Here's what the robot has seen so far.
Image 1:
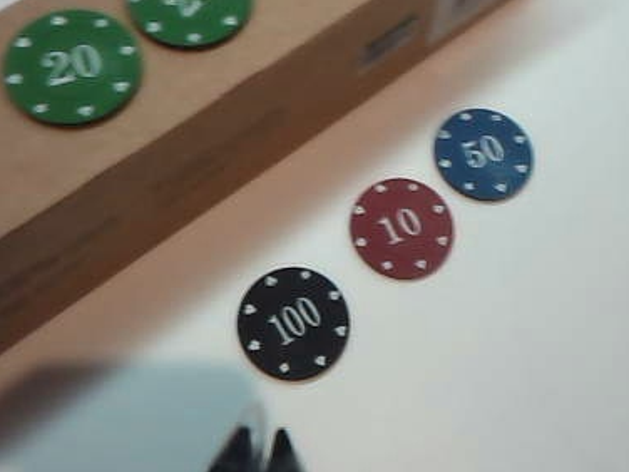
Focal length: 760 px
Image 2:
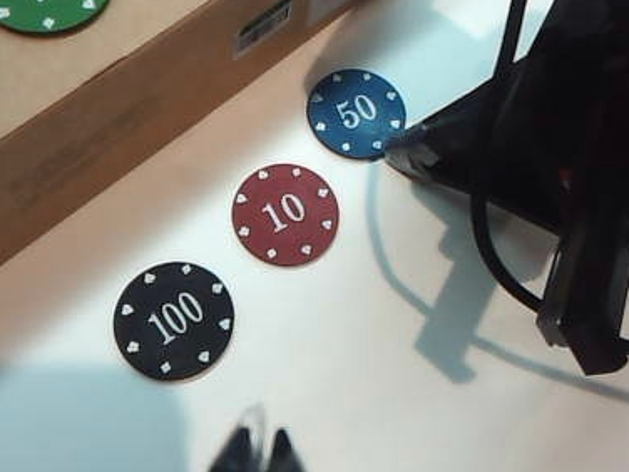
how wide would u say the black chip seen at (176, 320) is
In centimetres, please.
3.8 centimeters

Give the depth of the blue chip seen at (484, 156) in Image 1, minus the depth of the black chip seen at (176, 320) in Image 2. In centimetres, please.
4.3 centimeters

